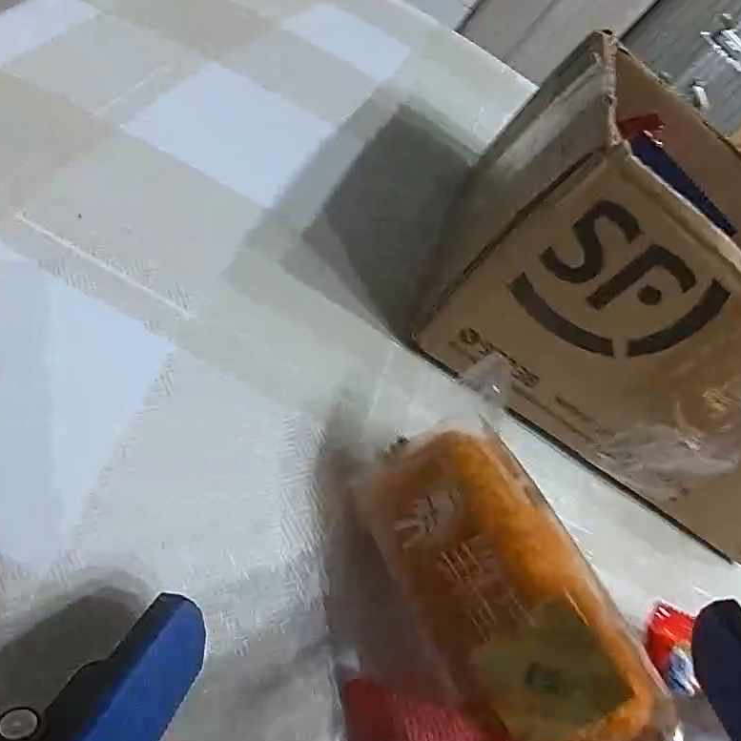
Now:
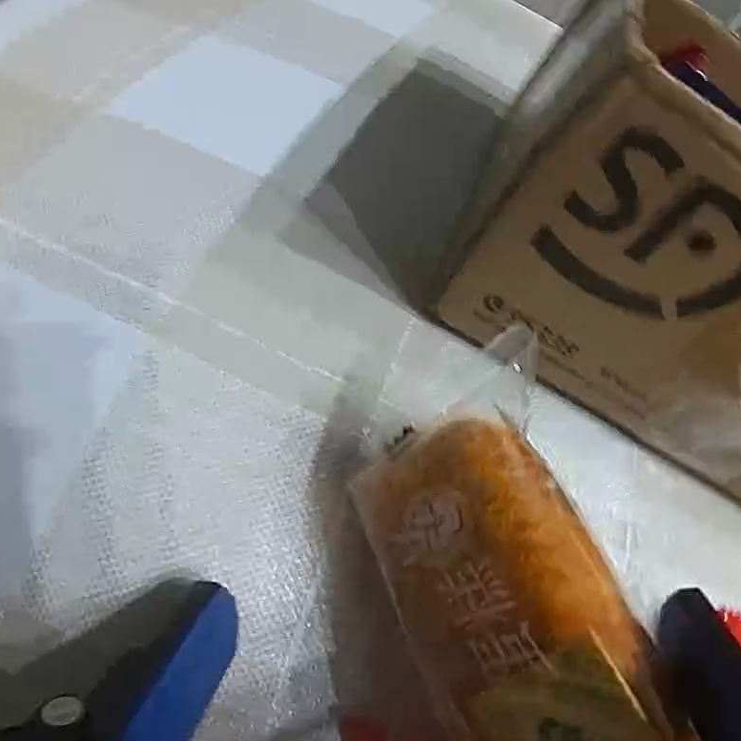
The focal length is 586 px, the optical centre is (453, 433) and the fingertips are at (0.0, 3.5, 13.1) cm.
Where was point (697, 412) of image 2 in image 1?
[637, 438]
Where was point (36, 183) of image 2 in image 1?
[60, 190]
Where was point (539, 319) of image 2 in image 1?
[507, 352]
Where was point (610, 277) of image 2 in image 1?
[572, 320]
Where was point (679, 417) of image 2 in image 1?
[621, 441]
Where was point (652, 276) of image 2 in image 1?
[607, 320]
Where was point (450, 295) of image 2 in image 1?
[432, 327]
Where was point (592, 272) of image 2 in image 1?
[557, 315]
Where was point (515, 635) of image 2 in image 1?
[504, 600]
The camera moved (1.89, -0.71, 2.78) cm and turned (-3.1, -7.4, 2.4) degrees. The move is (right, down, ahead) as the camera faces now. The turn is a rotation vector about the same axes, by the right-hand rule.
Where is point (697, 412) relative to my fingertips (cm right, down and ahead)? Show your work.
Same point in image 1: (637, 438)
Lens distortion: too large to triangulate
Estimated depth: about 19.9 cm
Right of the camera: about 8.9 cm
Down from the camera: about -0.8 cm
Offset = (right, down, depth) - fingertips = (8.9, -0.8, 19.9) - (0.0, 3.5, 13.1) = (8.9, -4.3, 6.8) cm
Is that point where the fingertips would close? no
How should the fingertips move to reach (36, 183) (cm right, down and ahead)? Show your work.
Same point in image 1: (60, 190)
Lens distortion: too large to triangulate
Estimated depth: about 15.3 cm
Right of the camera: about -14.6 cm
Down from the camera: about -8.8 cm
Offset = (right, down, depth) - fingertips = (-14.6, -8.8, 15.3) - (0.0, 3.5, 13.1) = (-14.6, -12.3, 2.2) cm
Is that point where the fingertips would close? no
